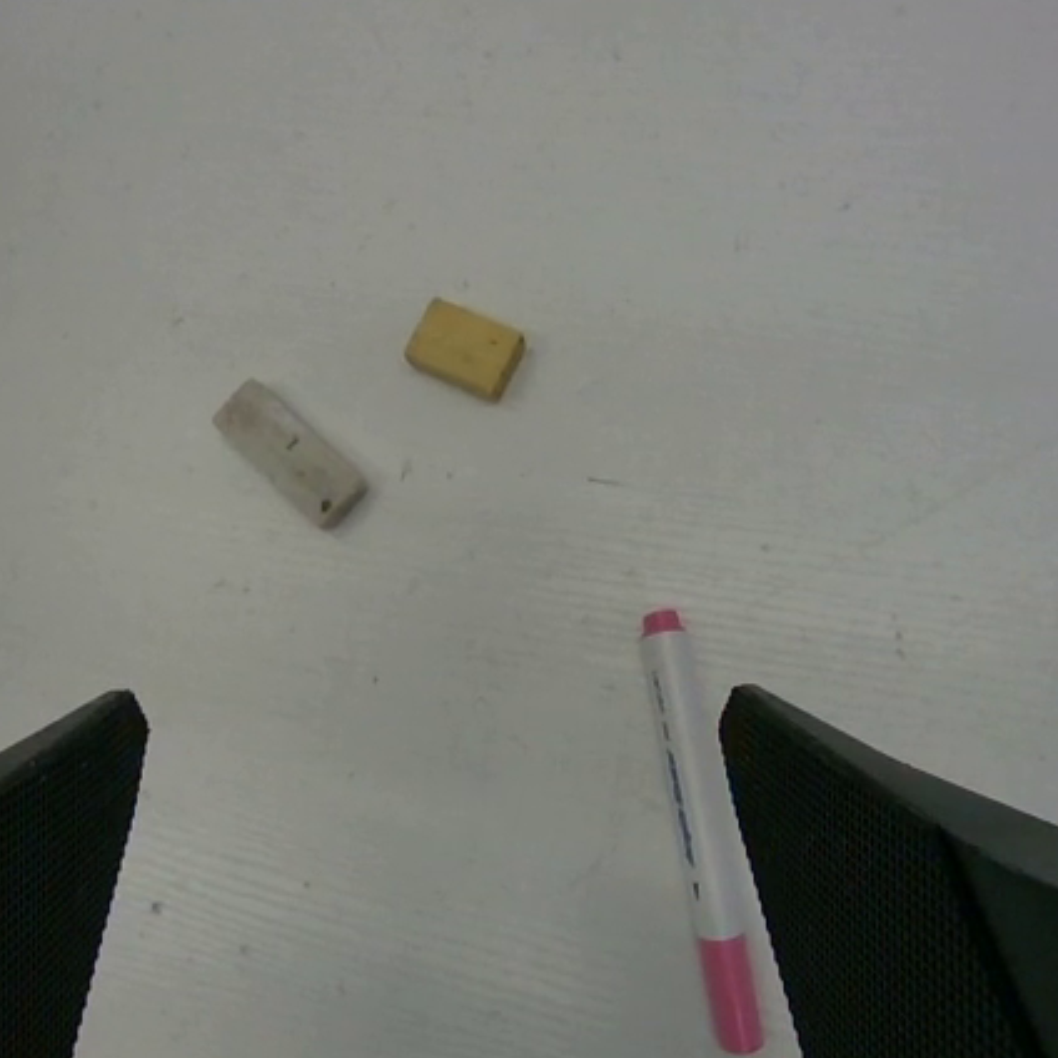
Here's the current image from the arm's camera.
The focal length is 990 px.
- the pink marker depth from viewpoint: 11 inches
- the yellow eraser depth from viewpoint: 12 inches
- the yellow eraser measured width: 1 inch
